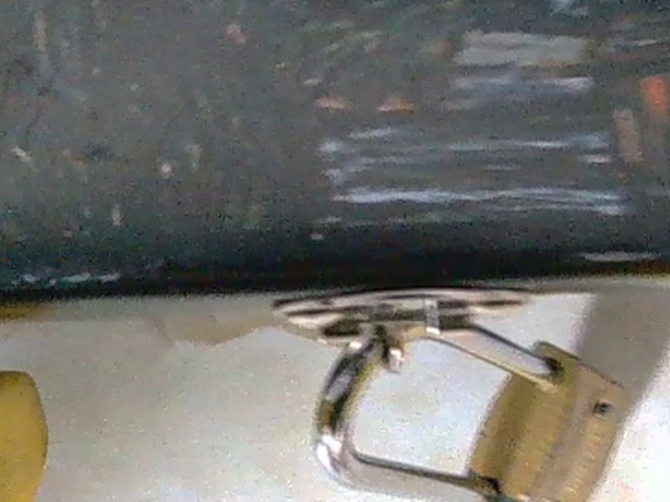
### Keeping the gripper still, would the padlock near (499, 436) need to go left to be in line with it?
yep

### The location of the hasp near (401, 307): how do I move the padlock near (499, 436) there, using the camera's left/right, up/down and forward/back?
left by 19 millimetres, then up by 32 millimetres, then back by 53 millimetres

